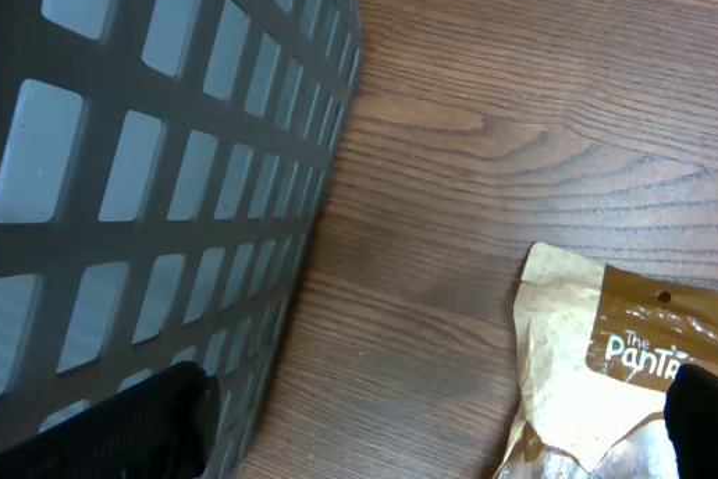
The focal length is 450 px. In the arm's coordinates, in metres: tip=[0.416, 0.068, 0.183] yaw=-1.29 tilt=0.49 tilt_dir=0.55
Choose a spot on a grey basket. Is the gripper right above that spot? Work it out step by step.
Grey basket: at (167, 87)
Spot straight below the gripper: (468, 290)
Error right in the image ≈ -0.066 m
Error up in the image ≈ 0.069 m
Image right, in the arm's axes = (cos(yaw), sin(yaw)) = (cos(-1.29), sin(-1.29)) = (0.277, -0.961)
Image up, in the arm's axes = (-sin(yaw), cos(yaw)) = (0.961, 0.277)
Move = error right × image right + error up × image up = -0.066 × (0.277, -0.961) + 0.069 × (0.961, 0.277) = (0.048, 0.083) m
Target = tip + move = (0.416, 0.068) + (0.048, 0.083) = (0.464, 0.151) m
Length of the move = √(0.048² + 0.083²) = 0.096 m
Lined up (within 0.02 m)? 0.096 ≥ 0.02, so no
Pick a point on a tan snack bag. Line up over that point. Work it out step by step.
Tan snack bag: at (612, 326)
Spot straight below the gripper: (468, 290)
Error right in the image ≈ 0.078 m
Error up in the image ≈ -0.014 m
Image right, in the arm's axes = (cos(yaw), sin(yaw)) = (cos(-1.29), sin(-1.29)) = (0.277, -0.961)
Image up, in the arm's axes = (-sin(yaw), cos(yaw)) = (0.961, 0.277)
Move = error right × image right + error up × image up = 0.078 × (0.277, -0.961) + (-0.014) × (0.961, 0.277) = (0.008, -0.079) m
Target = tip + move = (0.416, 0.068) + (0.008, -0.079) = (0.424, -0.011) m
Length of the move = √(0.008² + (-0.079)²) = 0.079 m
Lined up before moving (within 0.02 m)? 0.079 ≥ 0.02, so no
